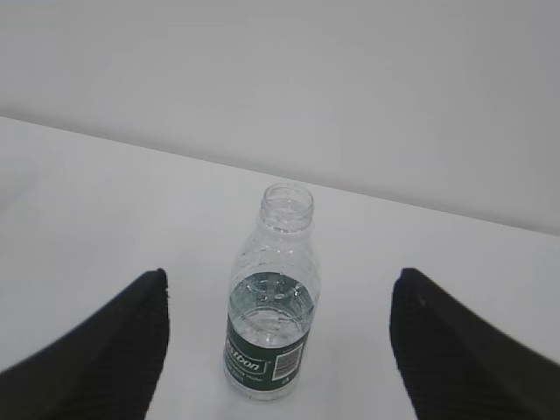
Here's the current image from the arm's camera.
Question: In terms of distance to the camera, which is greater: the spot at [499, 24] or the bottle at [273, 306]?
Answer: Probably the spot at [499, 24].

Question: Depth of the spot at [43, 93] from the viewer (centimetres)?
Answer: Looks like 60.8 centimeters.

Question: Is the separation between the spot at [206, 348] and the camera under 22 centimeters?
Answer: No.

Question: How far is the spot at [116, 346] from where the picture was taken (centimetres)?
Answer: 8.4 centimeters.

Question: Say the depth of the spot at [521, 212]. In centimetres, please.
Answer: I'd say 56.1 centimeters.

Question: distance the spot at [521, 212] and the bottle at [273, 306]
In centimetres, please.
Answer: I'd say 43.8 centimeters.

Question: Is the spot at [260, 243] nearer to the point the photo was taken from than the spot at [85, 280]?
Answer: Yes.

